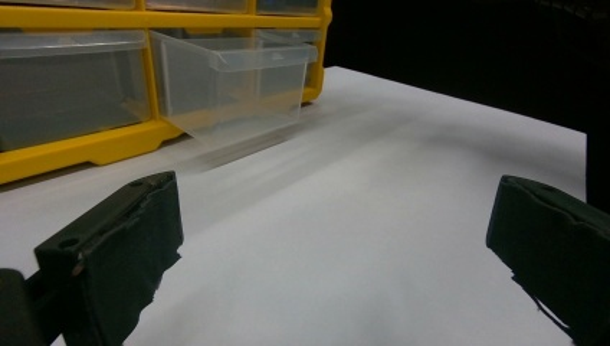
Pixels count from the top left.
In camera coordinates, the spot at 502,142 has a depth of 43 centimeters.
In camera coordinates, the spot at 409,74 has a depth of 74 centimeters.
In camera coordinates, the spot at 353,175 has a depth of 30 centimeters.
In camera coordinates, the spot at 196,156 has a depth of 30 centimeters.
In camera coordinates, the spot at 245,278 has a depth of 18 centimeters.
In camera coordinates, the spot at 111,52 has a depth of 25 centimeters.
